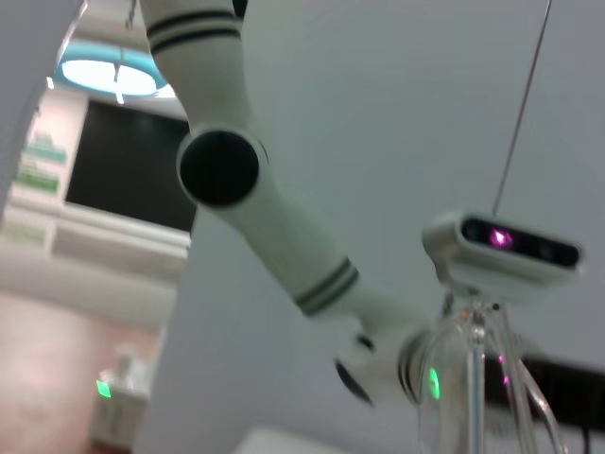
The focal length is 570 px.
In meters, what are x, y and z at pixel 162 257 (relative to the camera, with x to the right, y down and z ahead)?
(-1.179, 0.227, 4.611)

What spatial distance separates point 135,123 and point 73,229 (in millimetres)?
995

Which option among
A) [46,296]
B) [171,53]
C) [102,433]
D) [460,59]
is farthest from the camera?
[46,296]

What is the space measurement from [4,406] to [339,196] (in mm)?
2124

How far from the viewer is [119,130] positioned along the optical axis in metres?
4.585

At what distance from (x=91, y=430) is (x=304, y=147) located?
1.815 meters

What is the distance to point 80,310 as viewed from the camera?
413.5cm

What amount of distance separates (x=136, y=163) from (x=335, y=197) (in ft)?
13.437

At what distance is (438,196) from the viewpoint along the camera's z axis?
0.739 m

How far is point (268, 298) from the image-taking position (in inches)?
30.45

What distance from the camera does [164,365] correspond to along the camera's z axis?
804 millimetres

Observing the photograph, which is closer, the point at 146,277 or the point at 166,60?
the point at 166,60

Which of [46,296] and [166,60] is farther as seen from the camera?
[46,296]

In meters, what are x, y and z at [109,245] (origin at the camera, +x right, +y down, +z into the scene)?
(-1.623, 0.130, 4.678)

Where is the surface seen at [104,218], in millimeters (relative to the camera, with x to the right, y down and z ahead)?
(-1642, -92, 4625)

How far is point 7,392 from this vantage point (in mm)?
2429

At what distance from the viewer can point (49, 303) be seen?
4113mm

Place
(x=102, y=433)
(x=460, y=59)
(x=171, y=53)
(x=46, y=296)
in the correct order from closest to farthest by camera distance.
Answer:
(x=171, y=53)
(x=460, y=59)
(x=102, y=433)
(x=46, y=296)

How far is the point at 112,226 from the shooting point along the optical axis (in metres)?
4.623

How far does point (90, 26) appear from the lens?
3.746m

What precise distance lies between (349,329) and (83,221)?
4319mm

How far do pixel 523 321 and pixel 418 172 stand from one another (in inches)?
8.96

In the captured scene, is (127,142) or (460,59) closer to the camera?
(460,59)
